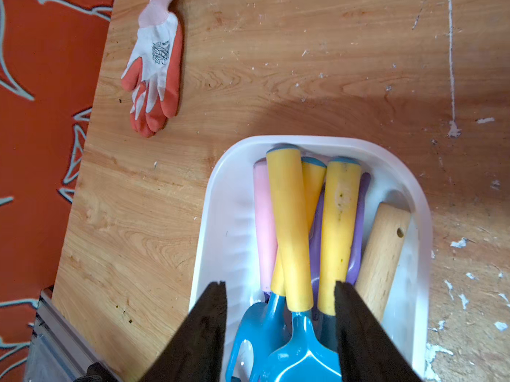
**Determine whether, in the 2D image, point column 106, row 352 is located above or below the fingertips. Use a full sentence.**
Point column 106, row 352 appears below the fingertips in the 2D image.

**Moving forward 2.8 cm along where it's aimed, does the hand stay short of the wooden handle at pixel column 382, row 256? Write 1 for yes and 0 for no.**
1

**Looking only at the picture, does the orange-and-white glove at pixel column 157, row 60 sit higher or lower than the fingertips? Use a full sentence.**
In the picture, the orange-and-white glove at pixel column 157, row 60 appears higher than the fingertips.

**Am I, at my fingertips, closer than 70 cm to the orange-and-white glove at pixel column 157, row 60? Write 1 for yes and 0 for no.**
1

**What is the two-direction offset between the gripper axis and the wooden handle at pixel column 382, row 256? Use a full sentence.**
The gripper should go 6.8 cm to the right and 4.9 cm down.

